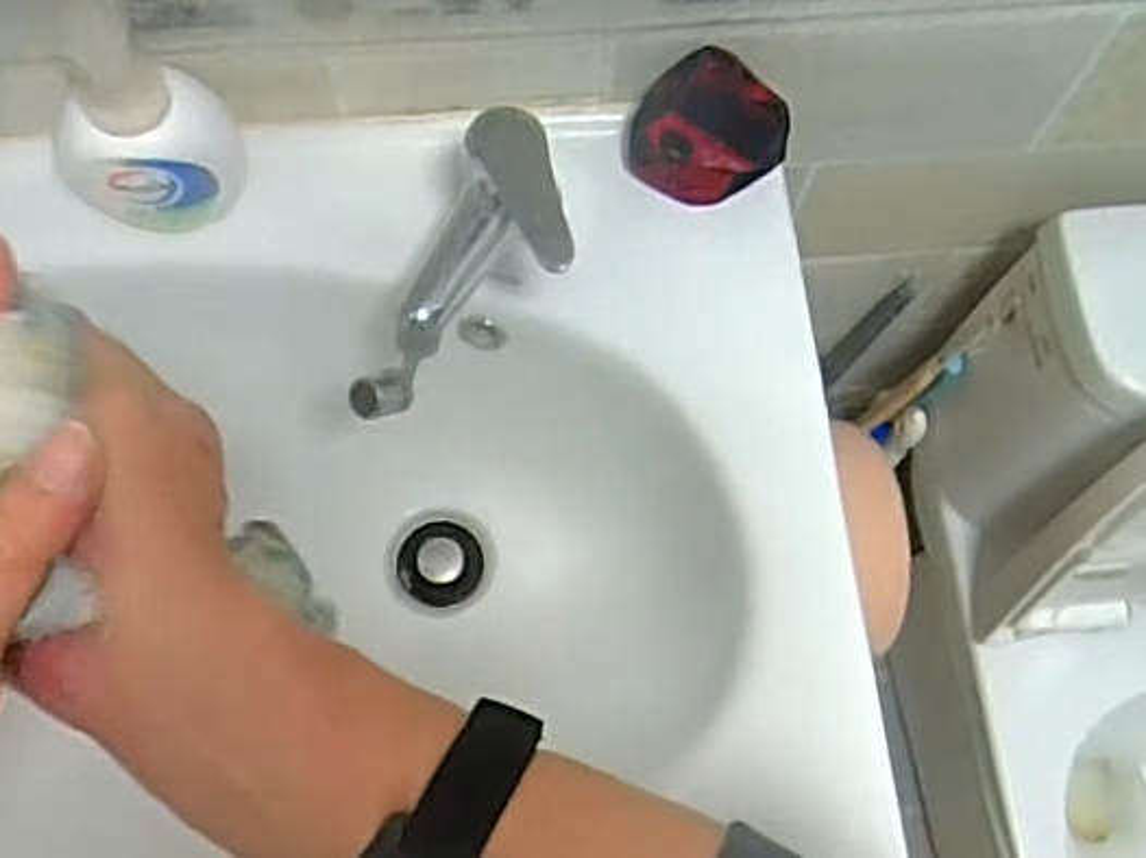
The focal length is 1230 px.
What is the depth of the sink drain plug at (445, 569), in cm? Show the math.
Opposite edges: (394, 564), (485, 564)
Physical span ≈ 6.1 cm
Span in the image = 485 - 394 = 91 px
Depth = focal length · physical span / span in the image = 1230 · 6.1 / 91 = 82.5 cm
